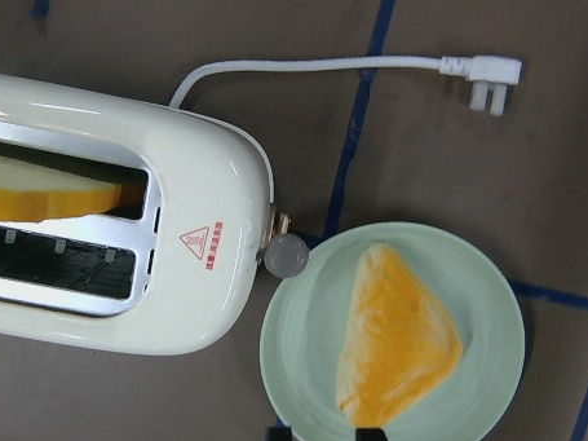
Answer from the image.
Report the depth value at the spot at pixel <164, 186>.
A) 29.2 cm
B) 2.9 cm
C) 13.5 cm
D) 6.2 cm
A
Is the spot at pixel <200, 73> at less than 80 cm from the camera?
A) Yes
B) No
A
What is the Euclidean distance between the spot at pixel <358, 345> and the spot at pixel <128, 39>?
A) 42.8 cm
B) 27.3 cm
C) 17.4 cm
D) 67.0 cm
B
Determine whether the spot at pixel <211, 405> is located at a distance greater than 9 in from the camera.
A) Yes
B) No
A
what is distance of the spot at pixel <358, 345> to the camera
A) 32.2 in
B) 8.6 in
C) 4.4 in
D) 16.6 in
D
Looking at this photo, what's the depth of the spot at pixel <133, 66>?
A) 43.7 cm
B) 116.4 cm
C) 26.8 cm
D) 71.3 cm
A
